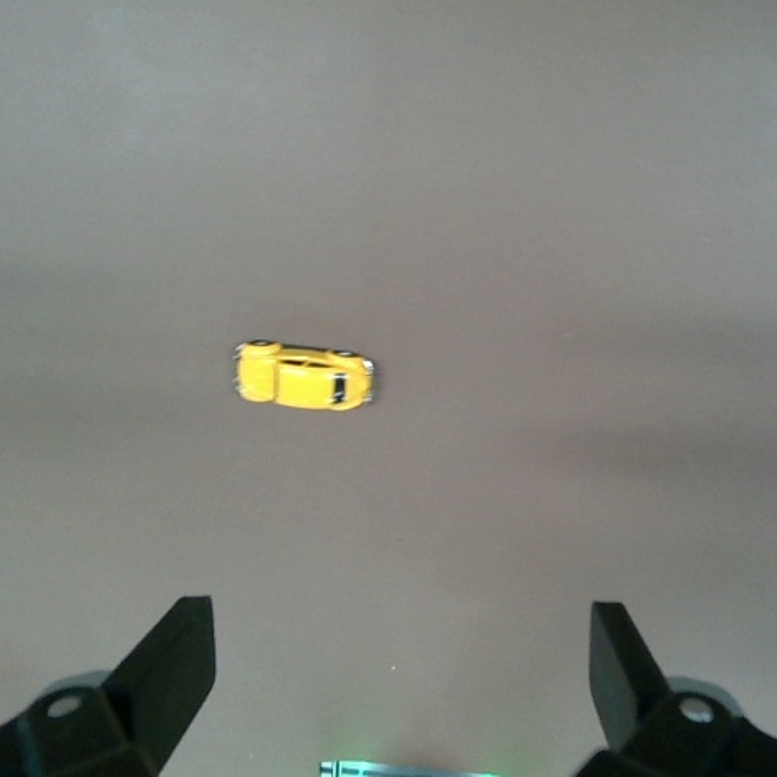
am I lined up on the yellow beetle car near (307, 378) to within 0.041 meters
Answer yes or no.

no

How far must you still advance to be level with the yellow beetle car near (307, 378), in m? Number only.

0.342

